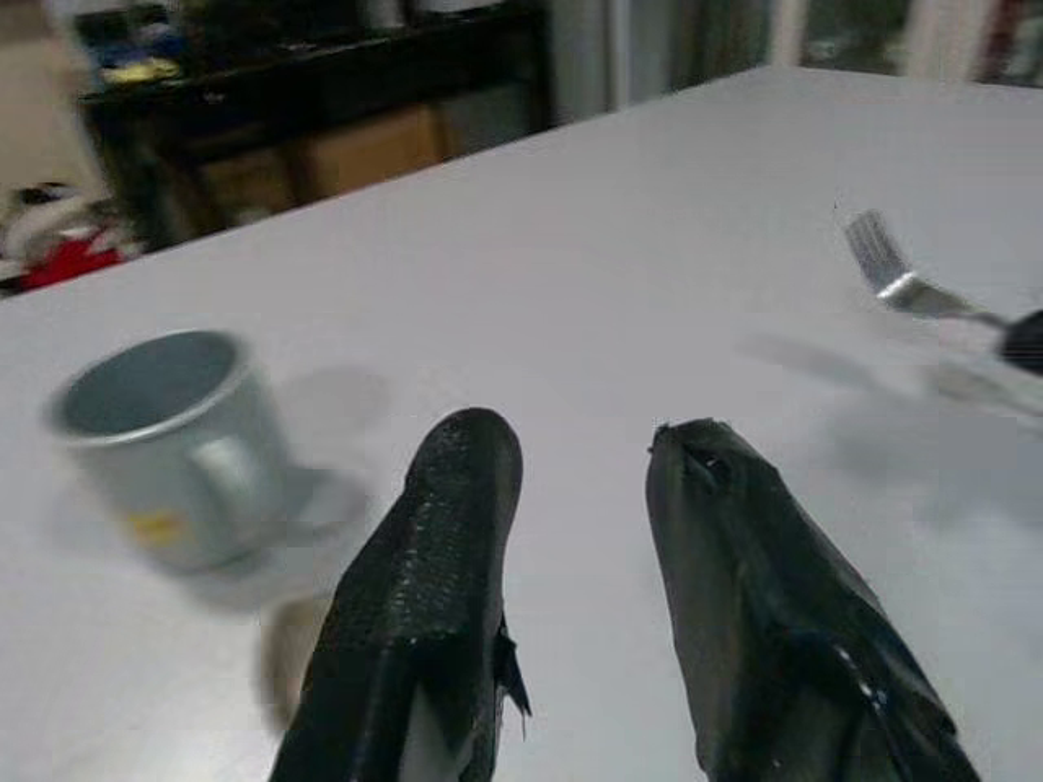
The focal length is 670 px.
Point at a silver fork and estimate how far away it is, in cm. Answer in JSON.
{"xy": [892, 281], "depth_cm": 31.5}
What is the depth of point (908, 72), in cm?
100.3
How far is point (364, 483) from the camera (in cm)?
32.7
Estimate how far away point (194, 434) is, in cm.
24.9
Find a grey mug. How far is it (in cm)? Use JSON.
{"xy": [168, 427], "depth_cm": 24.3}
